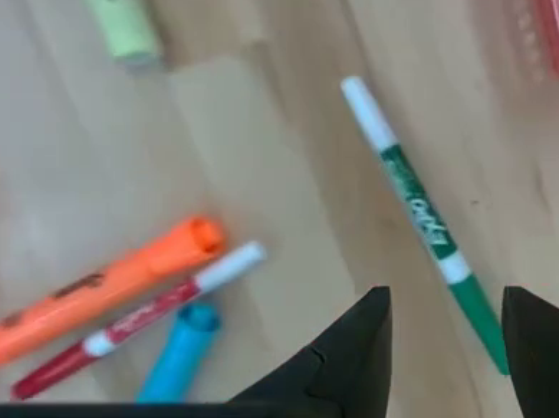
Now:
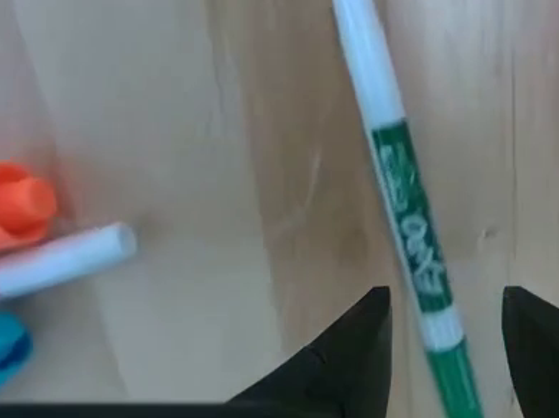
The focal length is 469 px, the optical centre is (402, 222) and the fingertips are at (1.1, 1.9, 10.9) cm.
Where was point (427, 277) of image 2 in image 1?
[435, 235]
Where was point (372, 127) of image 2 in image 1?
[379, 151]
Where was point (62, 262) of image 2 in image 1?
[229, 269]
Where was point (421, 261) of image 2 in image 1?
[428, 226]
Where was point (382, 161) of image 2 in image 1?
[388, 170]
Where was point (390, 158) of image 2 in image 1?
[393, 168]
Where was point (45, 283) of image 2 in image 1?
[223, 282]
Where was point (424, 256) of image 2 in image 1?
[430, 222]
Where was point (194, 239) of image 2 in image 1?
[296, 241]
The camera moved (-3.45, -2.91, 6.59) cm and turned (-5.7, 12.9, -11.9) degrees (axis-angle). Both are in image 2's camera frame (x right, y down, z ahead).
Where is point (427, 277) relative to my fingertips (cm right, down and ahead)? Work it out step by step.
In image 1: (435, 235)
Lens distortion: small
Corrected for the turn = (435, 235) rotated by (5.7, -12.9, 11.9) degrees = (331, 184)
Disparity in x = 331 - 427 = -96 px
Pixels from centre = 331 - 402 = -71 px
Depth = (focal length * move right - pixels from centre * move ahead) / disparity = (469 * (-3.45) - (-71) * 6.59) / (-96) = (-1618.05 - (-467.89)) / (-96) = -1150.16 / (-96) = 12.0 cm
Right of the camera = (x - centre x) * depth / focal length = (427 - 402) * 12.0 / 469 = 0.6 cm
Down from the camera = (y - centre y) * depth / focal length = (277 - 222) * 12.0 / 469 = 1.4 cm
Offset = (right, down, depth) - fingertips = (0.6, 1.4, 12.0) - (1.1, 1.9, 10.9) = (-0.5, -0.5, 1.1) cm
If I closed now, would that point be between the fingertips? maybe
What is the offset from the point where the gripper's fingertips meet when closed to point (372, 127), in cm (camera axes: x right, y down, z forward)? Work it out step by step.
In image 1: (379, 151)
Lens distortion: small
Corrected for the turn = (379, 151) rotated by (5.7, -12.9, 11.9) degrees = (291, 84)
Disparity in x = 291 - 372 = -81 px
Pixels from centre = 291 - 402 = -111 px
Depth = (focal length * move right - pixels from centre * move ahead) / disparity = (469 * (-3.45) - (-111) * 6.59) / (-81) = (-1618.05 - (-731.49)) / (-81) = -886.56 / (-81) = 10.9 cm
Right of the camera = (x - centre x) * depth / focal length = (372 - 402) * 10.9 / 469 = -0.7 cm
Down from the camera = (y - centre y) * depth / focal length = (127 - 222) * 10.9 / 469 = -2.2 cm
Offset = (right, down, depth) - fingertips = (-0.7, -2.2, 10.9) - (1.1, 1.9, 10.9) = (-1.8, -4.1, 0.0) cm
If I closed now, would that point be between the fingertips? no
